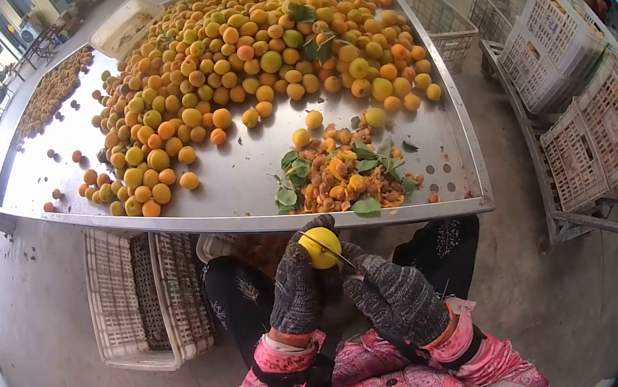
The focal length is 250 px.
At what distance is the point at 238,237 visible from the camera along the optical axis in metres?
0.771

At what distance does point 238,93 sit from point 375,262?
47.5 centimetres

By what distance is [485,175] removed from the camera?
39.8 centimetres

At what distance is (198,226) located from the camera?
0.410 meters

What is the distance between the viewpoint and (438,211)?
0.388 meters

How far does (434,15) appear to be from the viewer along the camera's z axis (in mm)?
915

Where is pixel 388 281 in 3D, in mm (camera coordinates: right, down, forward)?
(79, 87, 231)

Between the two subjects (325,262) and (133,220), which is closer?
(325,262)

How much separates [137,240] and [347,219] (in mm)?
870

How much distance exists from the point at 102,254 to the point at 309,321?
2.735 feet

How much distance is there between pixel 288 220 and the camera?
41.4 centimetres

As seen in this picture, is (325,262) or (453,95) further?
(453,95)

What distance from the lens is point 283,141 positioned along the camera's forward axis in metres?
0.516

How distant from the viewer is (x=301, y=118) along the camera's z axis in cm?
52.8

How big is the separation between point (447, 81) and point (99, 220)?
0.851 meters

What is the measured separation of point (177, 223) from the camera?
1.339ft

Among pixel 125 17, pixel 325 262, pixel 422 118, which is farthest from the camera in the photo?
pixel 125 17

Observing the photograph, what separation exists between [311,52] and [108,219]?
1.977ft

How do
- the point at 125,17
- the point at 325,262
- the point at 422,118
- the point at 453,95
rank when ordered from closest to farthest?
the point at 325,262 → the point at 453,95 → the point at 422,118 → the point at 125,17

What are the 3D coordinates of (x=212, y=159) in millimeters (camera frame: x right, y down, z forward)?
(-210, -72, 521)

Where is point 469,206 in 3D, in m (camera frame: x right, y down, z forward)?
(0.283, 0.028, 0.379)

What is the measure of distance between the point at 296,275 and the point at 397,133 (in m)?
0.386

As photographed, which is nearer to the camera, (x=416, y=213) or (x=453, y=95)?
(x=416, y=213)
